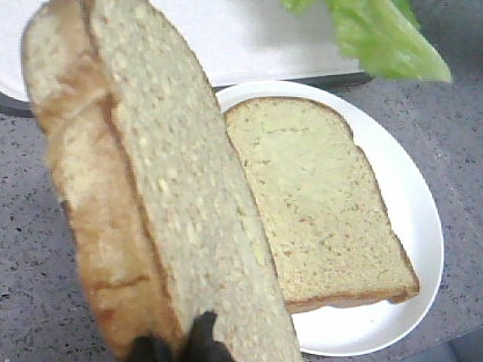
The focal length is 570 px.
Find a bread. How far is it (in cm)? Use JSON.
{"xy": [339, 255], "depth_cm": 32.7}
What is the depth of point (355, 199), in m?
0.345
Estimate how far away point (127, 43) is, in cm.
13.5
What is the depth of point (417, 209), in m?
0.374
